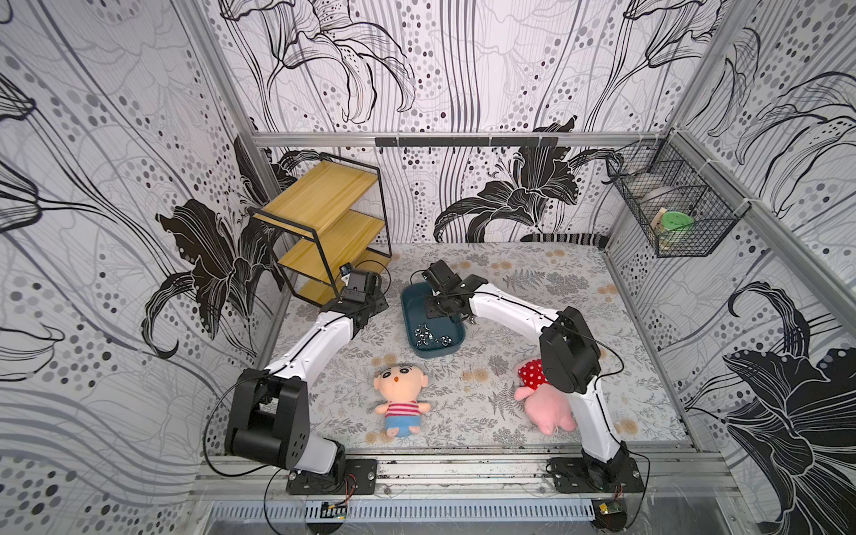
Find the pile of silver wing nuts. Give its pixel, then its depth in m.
(423, 336), 0.979 m
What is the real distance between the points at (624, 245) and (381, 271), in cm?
88.9
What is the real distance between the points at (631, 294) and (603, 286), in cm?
12.0
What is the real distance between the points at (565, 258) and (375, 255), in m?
0.697
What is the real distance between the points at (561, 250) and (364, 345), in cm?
78.6
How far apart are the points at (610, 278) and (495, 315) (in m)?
0.699
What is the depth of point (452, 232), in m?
1.236
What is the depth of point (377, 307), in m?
0.821
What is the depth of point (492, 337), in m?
0.991
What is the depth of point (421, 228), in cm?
122.9
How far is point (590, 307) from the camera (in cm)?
105.7
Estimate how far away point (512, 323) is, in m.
0.617
